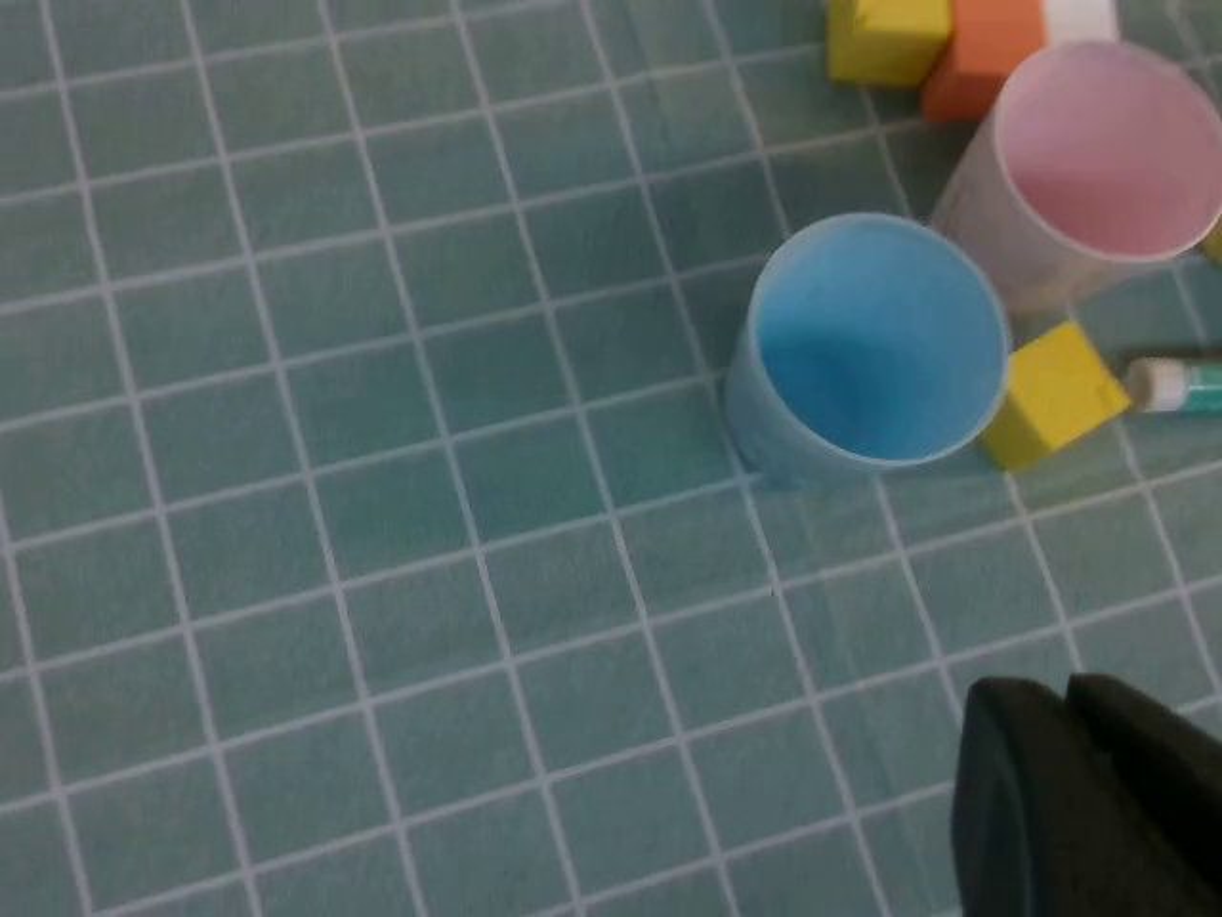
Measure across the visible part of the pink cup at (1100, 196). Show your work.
Actual size ≈ 7.6 cm
Endpoints: (1005, 85), (1160, 266)
Size in the image = √((1160 − 1005)² + (266 − 85)²) = 238 px
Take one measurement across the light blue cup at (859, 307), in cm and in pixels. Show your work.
Actual size ≈ 7.8 cm
Endpoints: (850, 214), (876, 474)
Size in the image = √((876 − 850)² + (474 − 214)²) = 261 px
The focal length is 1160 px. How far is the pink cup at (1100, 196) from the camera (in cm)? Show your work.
Distance = focal length × actual size / size in the image = 1160 × 7.6 / 238 = 37.0 cm
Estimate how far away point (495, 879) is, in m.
0.368
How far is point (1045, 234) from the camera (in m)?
0.346
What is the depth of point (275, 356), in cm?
40.2
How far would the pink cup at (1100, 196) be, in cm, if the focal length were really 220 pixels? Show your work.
Distance = focal length × actual size / size in the image = 220 × 7.6 / 238 = 7.0 cm
